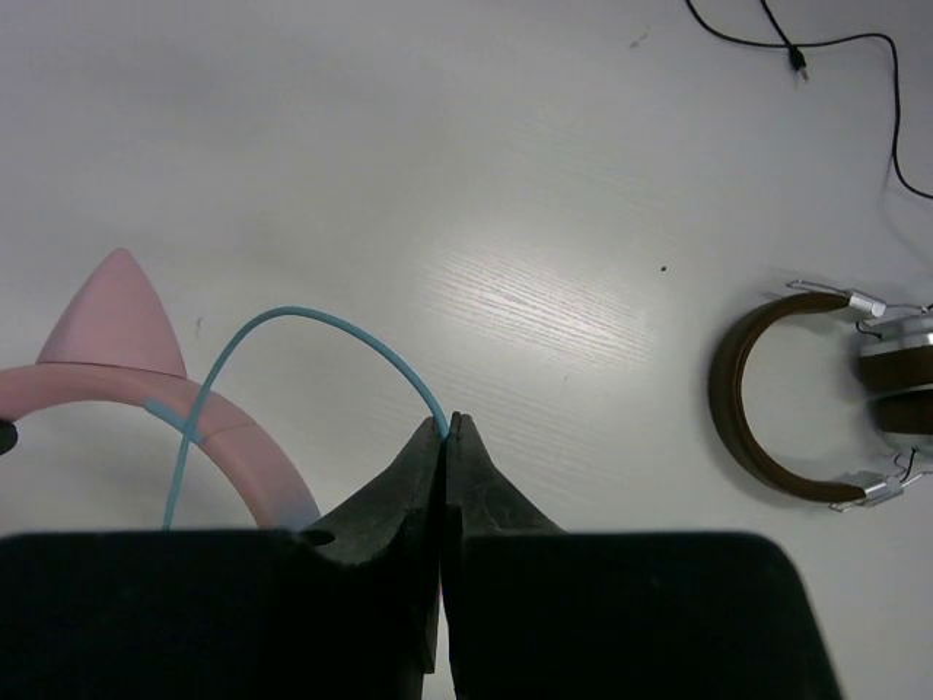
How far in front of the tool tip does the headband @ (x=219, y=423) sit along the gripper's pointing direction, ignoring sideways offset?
0.015 metres
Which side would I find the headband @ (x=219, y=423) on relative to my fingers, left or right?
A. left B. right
A. left
